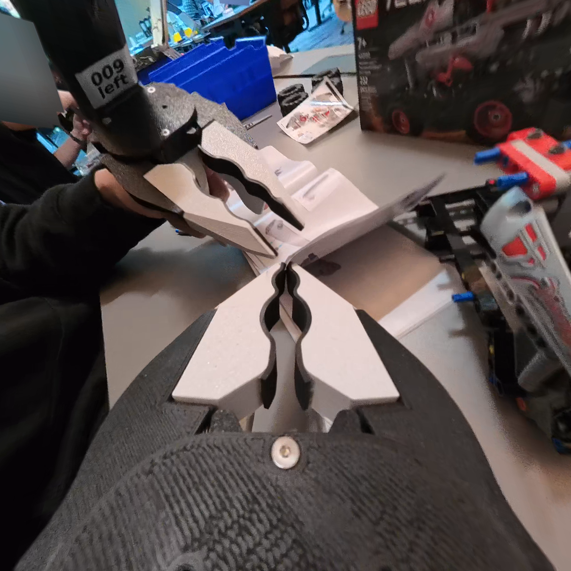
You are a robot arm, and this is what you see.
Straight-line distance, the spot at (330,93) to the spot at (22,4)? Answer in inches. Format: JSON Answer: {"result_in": 16}
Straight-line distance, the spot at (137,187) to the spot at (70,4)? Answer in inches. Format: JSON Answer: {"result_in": 3}
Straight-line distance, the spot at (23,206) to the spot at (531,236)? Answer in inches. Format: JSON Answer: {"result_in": 18}
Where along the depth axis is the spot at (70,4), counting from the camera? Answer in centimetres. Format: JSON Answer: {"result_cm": 11}
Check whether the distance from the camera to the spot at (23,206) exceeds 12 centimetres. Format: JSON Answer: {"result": true}
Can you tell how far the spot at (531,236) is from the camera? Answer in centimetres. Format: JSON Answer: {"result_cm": 9}
